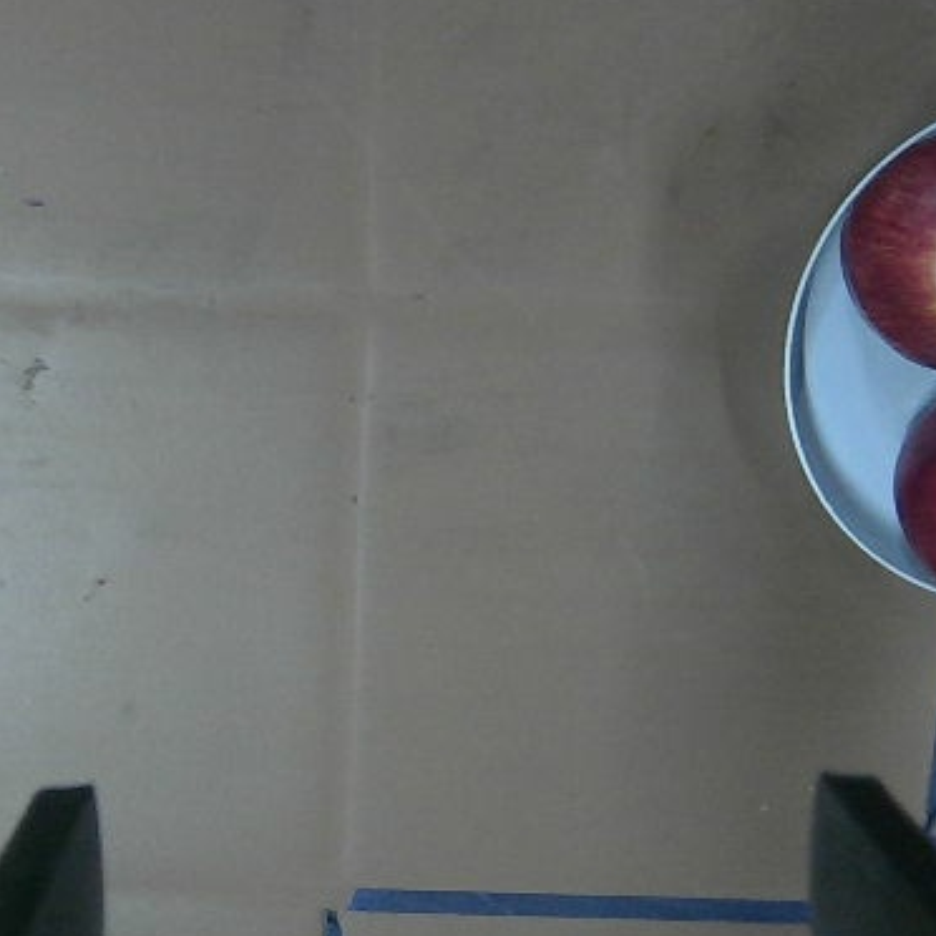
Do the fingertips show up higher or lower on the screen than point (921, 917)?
higher
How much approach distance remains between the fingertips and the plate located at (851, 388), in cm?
25.8 centimetres
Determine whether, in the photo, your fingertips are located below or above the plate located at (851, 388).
below
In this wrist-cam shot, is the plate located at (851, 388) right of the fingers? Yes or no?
yes
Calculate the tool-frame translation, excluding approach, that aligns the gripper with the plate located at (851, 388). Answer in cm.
right: 15.8 centimetres; up: 3.2 centimetres
